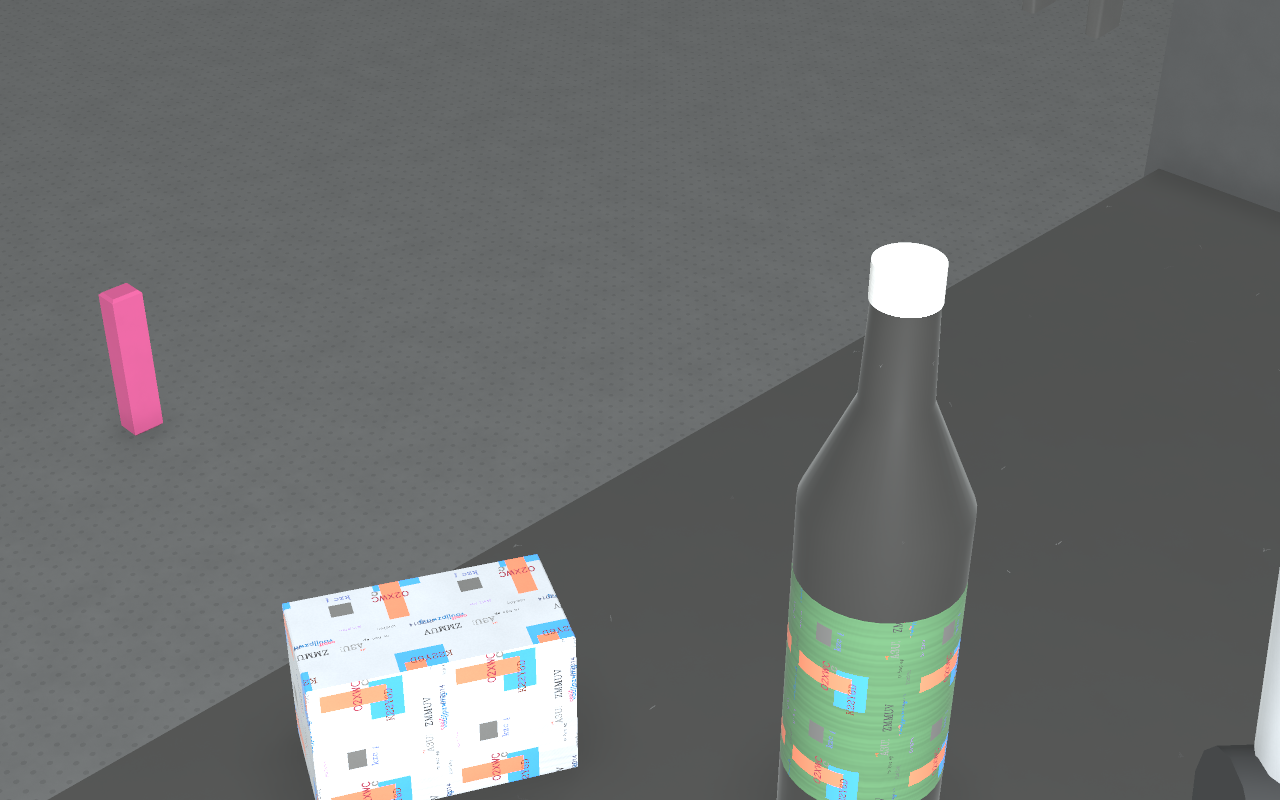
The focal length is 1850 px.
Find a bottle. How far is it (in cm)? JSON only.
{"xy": [880, 564], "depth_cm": 75.4}
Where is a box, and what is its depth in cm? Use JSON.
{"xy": [434, 683], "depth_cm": 85.0}
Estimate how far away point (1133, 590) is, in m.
1.027
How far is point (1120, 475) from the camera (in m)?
1.119
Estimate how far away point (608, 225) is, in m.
3.004
